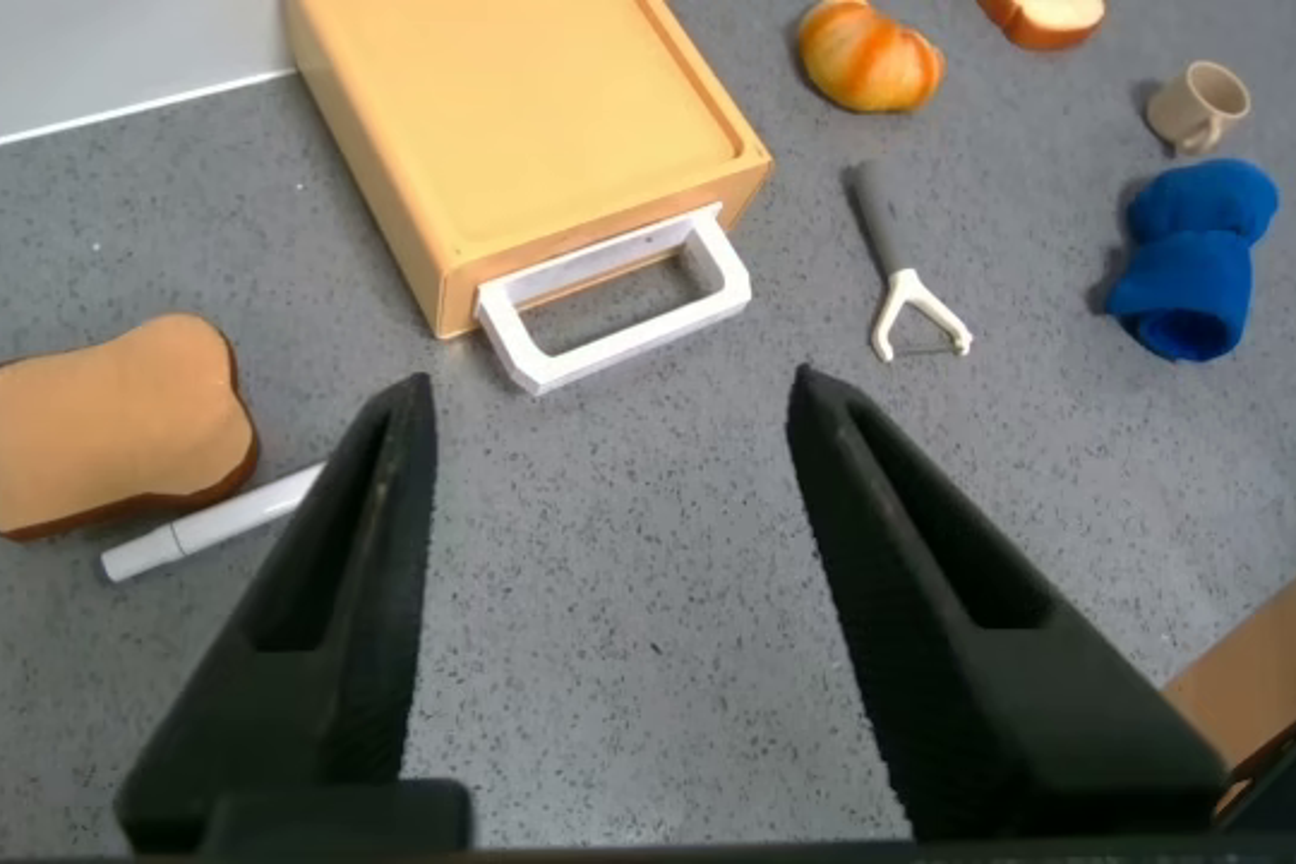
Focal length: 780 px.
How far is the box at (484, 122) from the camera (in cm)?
42.7
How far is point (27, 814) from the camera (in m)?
0.316
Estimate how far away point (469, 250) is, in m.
0.355
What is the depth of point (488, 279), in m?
0.377
